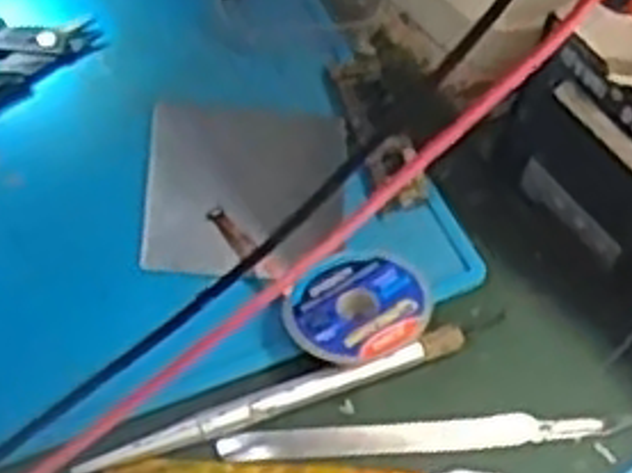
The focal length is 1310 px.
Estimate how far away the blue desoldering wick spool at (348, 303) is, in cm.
41.6
